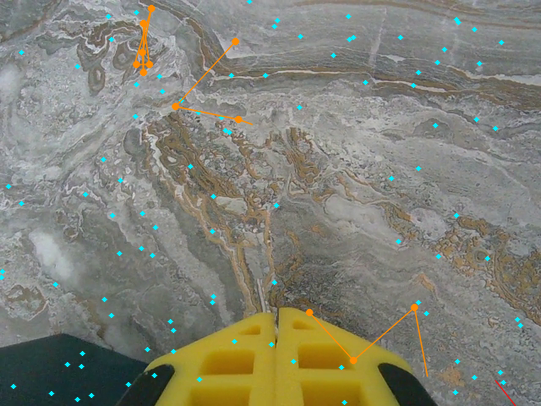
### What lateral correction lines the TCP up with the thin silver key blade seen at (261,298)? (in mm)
left by 6

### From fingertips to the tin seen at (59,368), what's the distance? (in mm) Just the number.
104

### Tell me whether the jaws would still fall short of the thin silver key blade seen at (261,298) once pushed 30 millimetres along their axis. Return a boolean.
True

